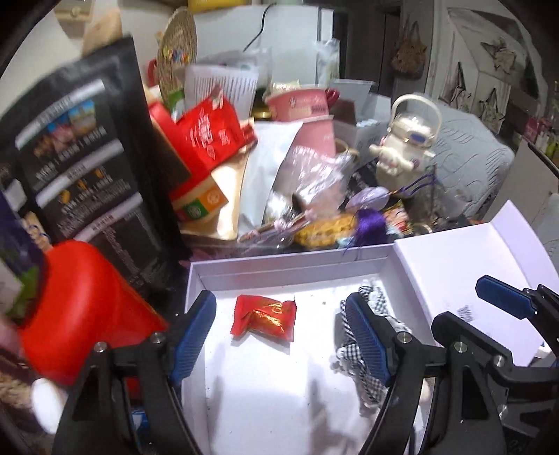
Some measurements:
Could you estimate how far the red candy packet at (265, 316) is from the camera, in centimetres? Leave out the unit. 18.9
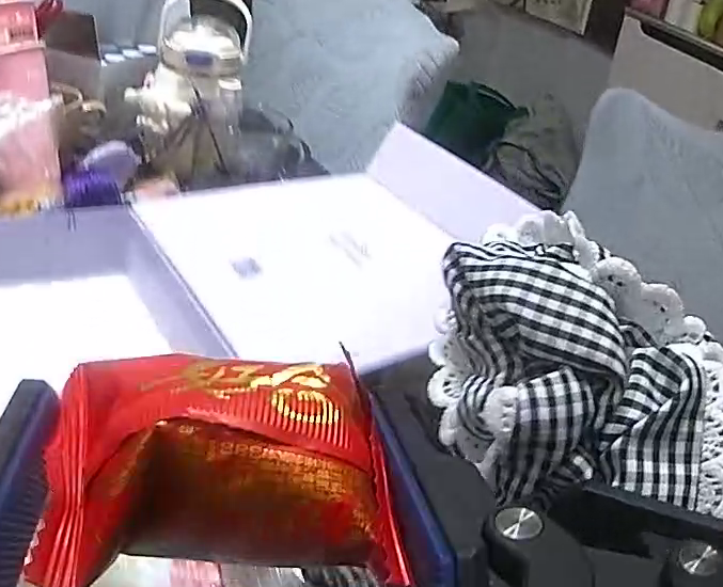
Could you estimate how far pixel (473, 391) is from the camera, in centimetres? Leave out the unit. 13.9
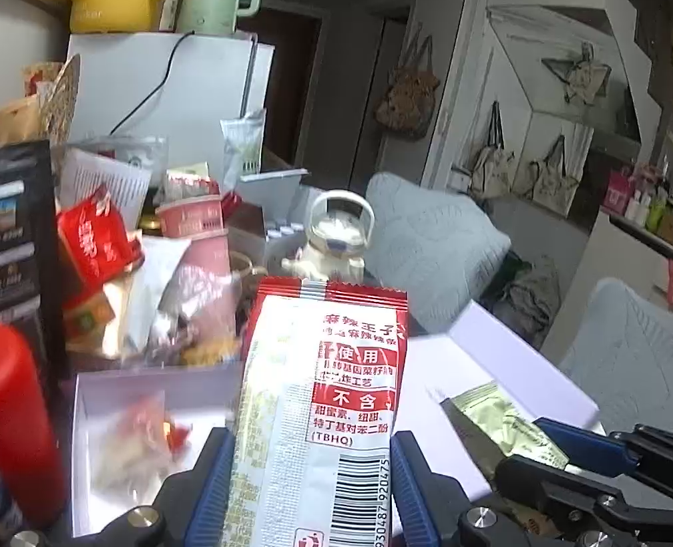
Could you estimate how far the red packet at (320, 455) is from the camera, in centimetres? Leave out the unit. 11.0
